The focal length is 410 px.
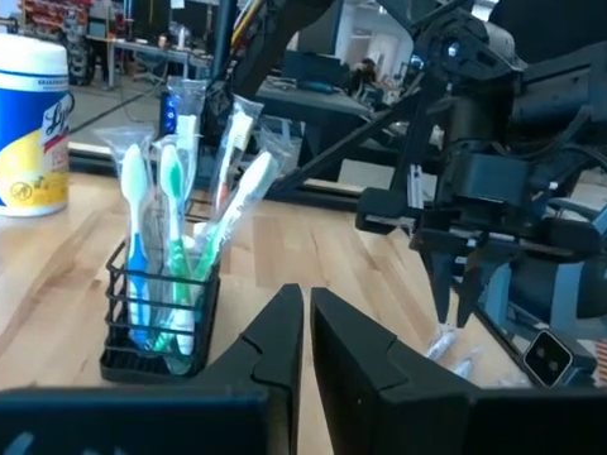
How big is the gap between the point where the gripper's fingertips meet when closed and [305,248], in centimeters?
45.7

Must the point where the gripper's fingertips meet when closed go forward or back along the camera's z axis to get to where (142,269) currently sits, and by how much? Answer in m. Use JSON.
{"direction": "forward", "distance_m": 0.159}

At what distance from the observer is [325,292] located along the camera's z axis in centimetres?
10.3

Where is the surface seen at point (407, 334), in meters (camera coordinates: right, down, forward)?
(0.109, 0.113, 0.441)

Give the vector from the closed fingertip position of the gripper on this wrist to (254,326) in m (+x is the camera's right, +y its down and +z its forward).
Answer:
(-0.010, -0.001, -0.030)

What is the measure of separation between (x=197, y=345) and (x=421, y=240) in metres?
0.204

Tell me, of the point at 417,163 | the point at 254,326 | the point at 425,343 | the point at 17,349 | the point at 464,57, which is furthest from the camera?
the point at 417,163

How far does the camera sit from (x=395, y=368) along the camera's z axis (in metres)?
0.065

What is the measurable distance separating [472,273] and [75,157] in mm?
624

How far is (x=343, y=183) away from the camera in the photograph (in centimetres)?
81.6

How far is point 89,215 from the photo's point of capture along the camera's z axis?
0.516 metres

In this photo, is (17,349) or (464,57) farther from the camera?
(464,57)

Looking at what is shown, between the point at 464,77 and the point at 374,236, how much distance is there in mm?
331

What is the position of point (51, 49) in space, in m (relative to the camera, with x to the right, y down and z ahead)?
(-0.286, -0.202, 0.442)

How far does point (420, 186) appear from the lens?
706mm

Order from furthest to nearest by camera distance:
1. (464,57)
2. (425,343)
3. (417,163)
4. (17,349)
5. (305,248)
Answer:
(417,163) → (305,248) → (425,343) → (464,57) → (17,349)

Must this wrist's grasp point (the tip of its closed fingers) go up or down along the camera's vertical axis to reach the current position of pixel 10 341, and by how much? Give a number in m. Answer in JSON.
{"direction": "down", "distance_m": 0.071}

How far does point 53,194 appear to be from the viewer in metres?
0.488

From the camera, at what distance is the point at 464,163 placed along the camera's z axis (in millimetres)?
321

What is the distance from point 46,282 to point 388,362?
16.05 inches

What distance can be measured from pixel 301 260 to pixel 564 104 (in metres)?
0.319

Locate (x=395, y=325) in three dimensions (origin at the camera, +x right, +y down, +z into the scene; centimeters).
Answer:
(9.8, 10.6, 45.0)

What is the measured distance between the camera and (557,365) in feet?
1.297

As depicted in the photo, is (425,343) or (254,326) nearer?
(254,326)

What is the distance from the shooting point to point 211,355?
0.343 m

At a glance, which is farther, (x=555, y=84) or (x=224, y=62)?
(x=224, y=62)

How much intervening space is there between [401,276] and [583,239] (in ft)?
0.788
